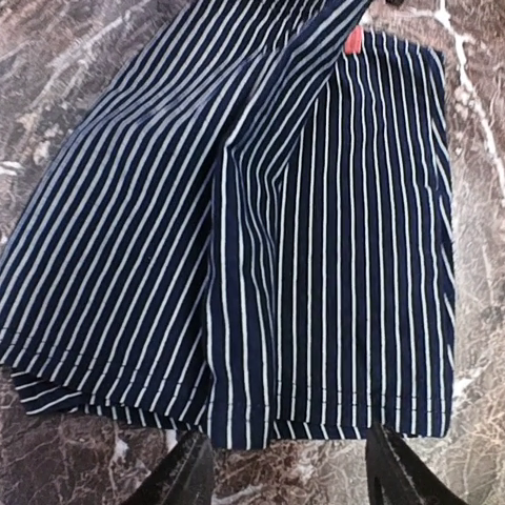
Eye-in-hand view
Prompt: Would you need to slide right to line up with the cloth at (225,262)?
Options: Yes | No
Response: No

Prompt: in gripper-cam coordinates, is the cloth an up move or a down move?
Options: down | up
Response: up

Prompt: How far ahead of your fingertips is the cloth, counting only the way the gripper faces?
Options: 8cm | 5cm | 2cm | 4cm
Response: 5cm

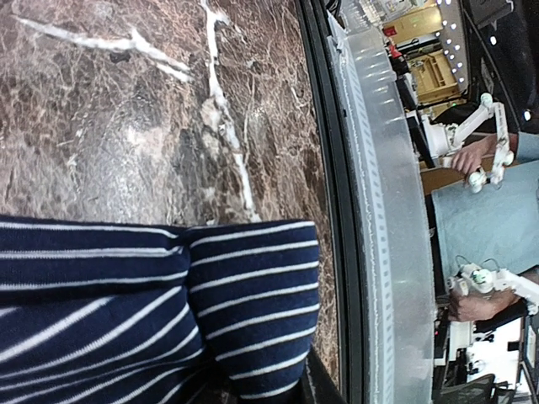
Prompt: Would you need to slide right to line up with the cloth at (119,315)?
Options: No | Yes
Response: No

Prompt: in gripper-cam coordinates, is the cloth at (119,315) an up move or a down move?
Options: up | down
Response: up

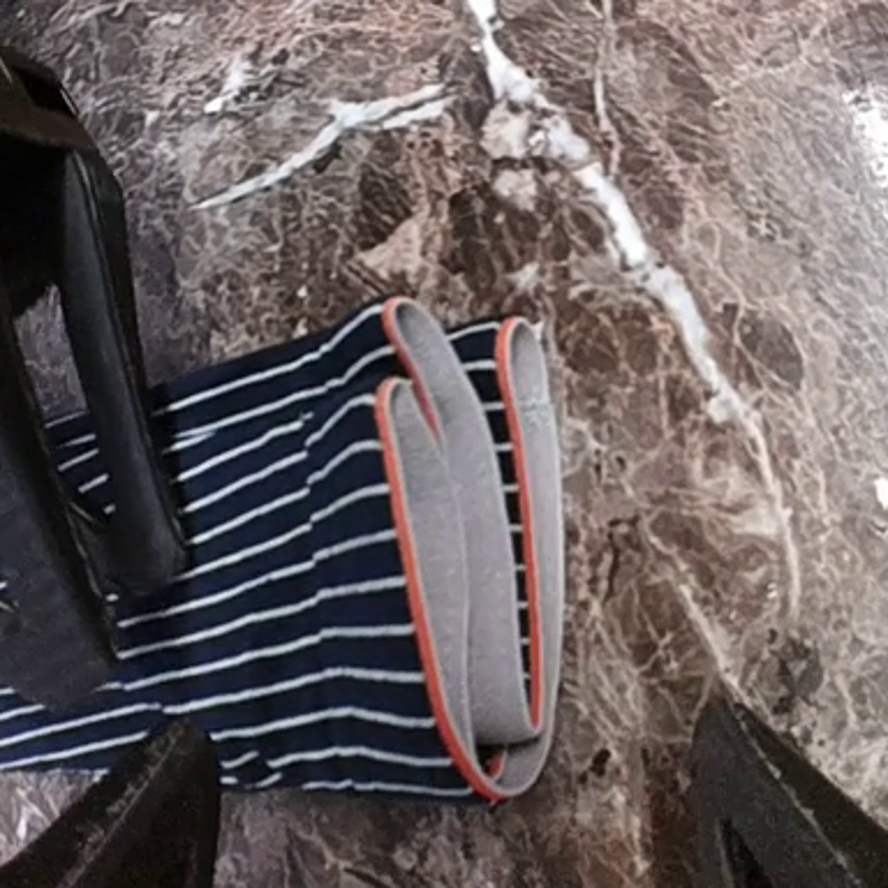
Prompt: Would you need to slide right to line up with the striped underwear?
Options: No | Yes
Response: No

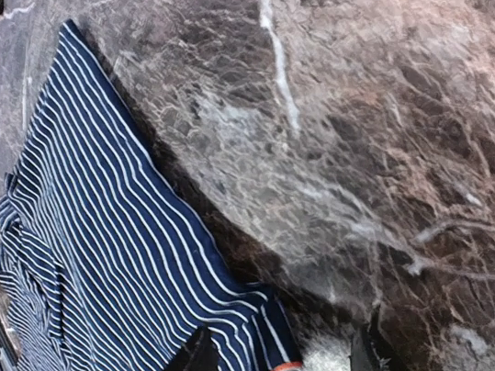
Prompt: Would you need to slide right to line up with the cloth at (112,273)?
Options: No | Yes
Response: No

